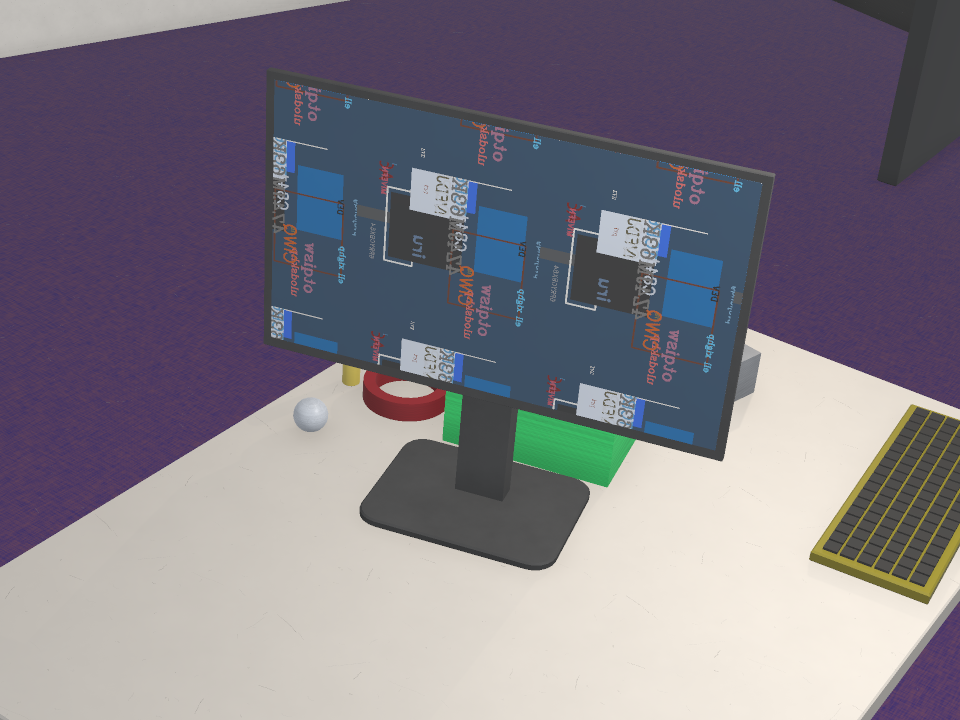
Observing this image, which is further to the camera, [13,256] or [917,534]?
[13,256]

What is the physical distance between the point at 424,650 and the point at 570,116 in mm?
3402

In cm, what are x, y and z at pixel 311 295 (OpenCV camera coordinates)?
(-17.7, -6.8, 176.2)

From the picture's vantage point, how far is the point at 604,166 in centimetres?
157.6

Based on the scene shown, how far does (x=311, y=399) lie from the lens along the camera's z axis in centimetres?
190.6

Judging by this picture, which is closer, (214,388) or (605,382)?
(605,382)

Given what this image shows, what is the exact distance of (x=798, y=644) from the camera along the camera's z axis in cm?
166.4

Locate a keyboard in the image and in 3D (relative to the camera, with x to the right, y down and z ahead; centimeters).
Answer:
(902, 510), at (46.5, 16.5, 184.6)

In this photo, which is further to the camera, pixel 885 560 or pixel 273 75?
pixel 885 560

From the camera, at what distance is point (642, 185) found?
61.89 inches

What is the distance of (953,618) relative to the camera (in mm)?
3002

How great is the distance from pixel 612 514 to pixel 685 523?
0.261ft

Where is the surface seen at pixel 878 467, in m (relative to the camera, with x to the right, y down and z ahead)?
(0.455, 0.123, 1.916)

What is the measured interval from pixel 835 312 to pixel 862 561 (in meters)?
2.260

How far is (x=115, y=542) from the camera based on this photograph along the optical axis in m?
1.721

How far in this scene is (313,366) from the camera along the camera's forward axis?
357.2 cm

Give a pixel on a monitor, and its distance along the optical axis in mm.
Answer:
[506,292], 1678 mm

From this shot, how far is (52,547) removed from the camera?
67.19 inches

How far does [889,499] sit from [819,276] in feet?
7.561
